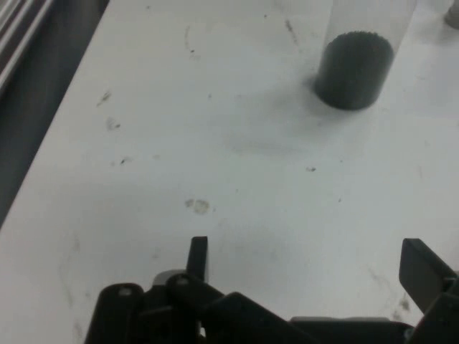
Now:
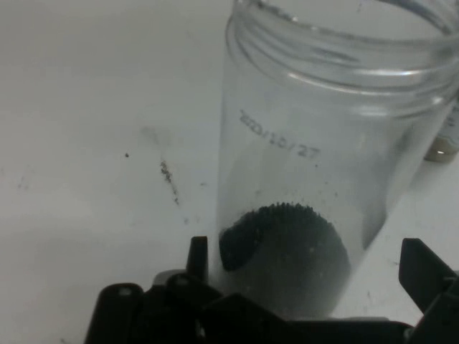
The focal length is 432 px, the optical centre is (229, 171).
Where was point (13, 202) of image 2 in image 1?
[205, 36]
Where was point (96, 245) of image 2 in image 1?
[252, 59]
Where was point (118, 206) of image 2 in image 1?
[262, 41]
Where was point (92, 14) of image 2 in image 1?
out of view
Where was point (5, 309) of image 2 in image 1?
[210, 81]
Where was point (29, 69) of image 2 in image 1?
out of view
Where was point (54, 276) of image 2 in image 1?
[232, 70]
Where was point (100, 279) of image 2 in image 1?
[256, 74]
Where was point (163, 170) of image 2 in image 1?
[286, 25]
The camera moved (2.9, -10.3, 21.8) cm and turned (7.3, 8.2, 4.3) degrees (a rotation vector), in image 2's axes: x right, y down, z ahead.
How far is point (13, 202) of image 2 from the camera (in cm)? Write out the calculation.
Match in image 1: (205, 36)
Lens distortion: small
Corrected for the turn = (205, 36) rotated by (-7.3, -8.2, -4.3) degrees = (136, 97)
Shift in x = 136 - 13 = 123 px
Pixels from centre = 136 - 229 = -93 px
Depth = (focal length × move right - pixels from centre × move ahead) / shift = (432 × 2.9 - (-93) × 21.8) / 123 = (1252.8 - (-2027.4)) / 123 = 3280.2 / 123 = 26.7 cm
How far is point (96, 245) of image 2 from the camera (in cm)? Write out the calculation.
Match in image 1: (252, 59)
Lens distortion: small
Corrected for the turn = (252, 59) rotated by (-7.3, -8.2, -4.3) degrees = (184, 117)
Shift in y = 117 - 245 = -128 px
Pixels from centre = 117 - 171 = -54 px
Depth = (focal length × move down - pixels from centre × move ahead) / shift = (432 × (-10.3) - (-54) × 21.8) / (-128) = (-4449.6 - (-1177.2)) / (-128) = -3272.4 / (-128) = 25.6 cm
